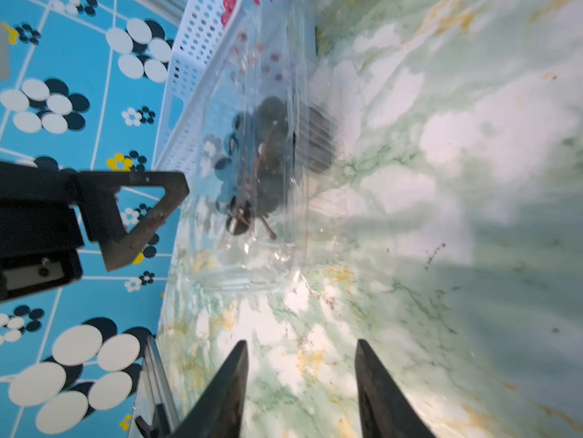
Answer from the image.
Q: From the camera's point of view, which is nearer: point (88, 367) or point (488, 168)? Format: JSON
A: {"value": "point (488, 168)"}
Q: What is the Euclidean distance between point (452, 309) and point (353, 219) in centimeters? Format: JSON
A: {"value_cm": 7.1}
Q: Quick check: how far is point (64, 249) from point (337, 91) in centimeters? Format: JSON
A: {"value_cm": 21.7}
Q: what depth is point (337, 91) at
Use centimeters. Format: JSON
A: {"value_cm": 19.5}
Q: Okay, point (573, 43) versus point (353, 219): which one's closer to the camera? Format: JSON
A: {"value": "point (573, 43)"}
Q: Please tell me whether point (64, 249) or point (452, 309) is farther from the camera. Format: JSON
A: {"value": "point (64, 249)"}
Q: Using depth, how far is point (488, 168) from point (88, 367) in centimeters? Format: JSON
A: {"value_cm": 73.8}
